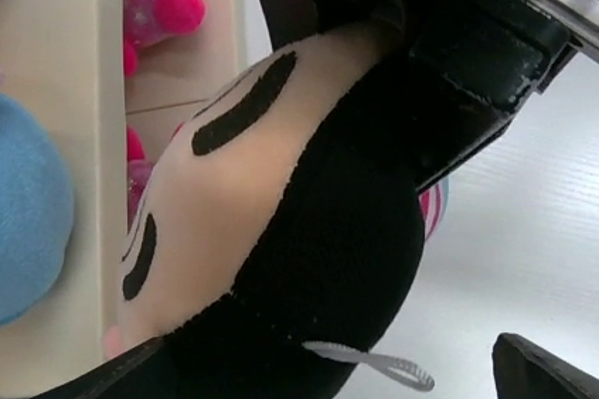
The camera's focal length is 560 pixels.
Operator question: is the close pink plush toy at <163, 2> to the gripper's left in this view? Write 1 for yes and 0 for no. 1
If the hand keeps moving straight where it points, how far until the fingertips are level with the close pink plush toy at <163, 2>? 34.8 cm
